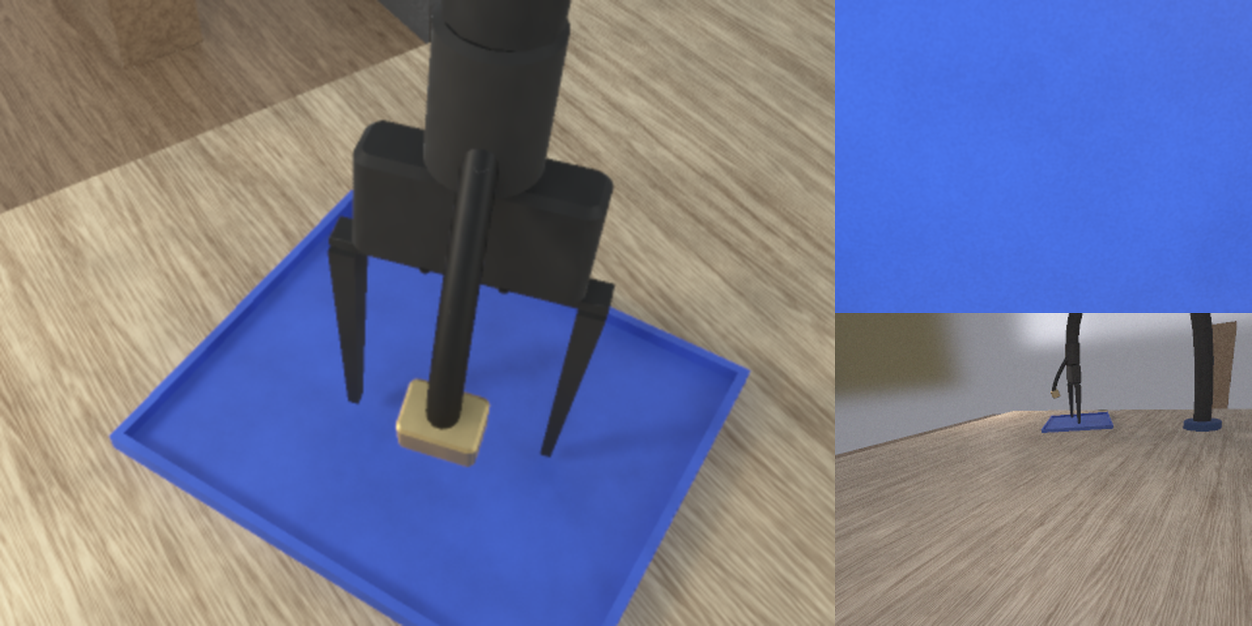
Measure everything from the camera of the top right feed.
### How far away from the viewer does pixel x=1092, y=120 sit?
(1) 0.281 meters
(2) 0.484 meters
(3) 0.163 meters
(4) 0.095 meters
4

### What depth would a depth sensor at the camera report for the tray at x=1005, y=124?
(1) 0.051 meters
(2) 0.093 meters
2

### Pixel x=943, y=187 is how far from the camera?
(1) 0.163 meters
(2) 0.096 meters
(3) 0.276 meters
2

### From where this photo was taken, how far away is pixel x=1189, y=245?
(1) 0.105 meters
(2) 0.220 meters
1

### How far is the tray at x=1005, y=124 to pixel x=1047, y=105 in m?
0.007 meters

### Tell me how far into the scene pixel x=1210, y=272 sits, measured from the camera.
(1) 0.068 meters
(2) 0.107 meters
2

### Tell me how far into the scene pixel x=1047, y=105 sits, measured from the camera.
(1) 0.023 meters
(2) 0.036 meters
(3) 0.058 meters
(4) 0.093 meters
4

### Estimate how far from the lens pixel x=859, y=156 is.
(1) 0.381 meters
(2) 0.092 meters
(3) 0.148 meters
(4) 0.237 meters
2

